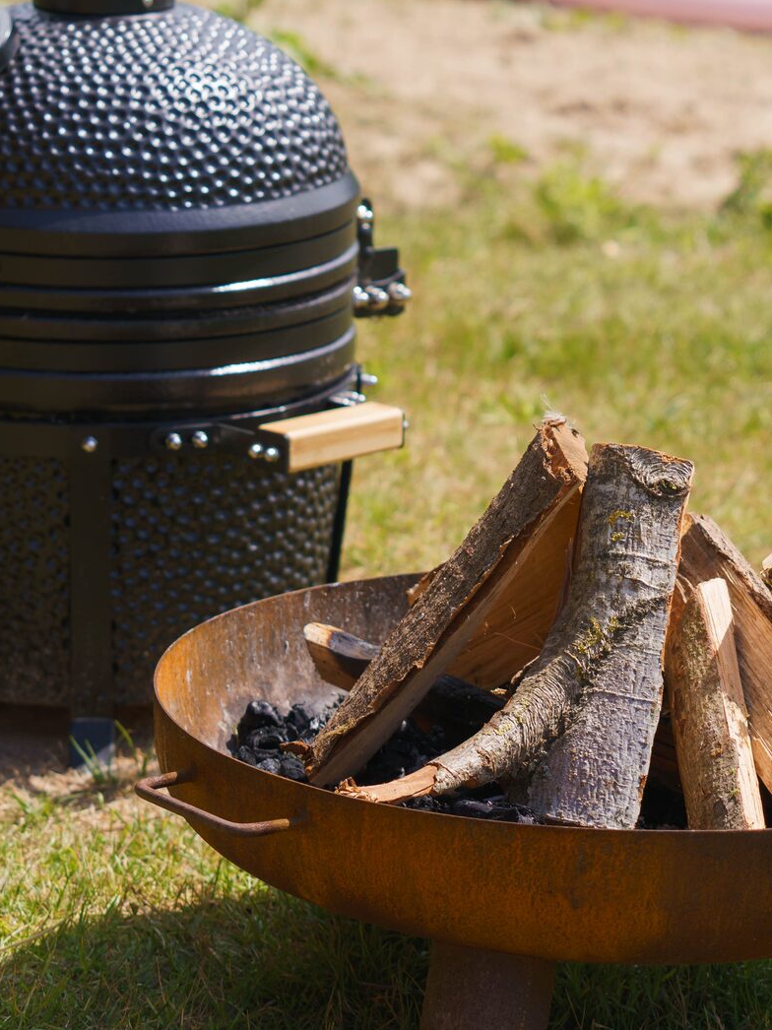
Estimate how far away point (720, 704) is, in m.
2.533
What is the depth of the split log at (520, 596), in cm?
269.1
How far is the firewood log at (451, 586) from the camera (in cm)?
257.8
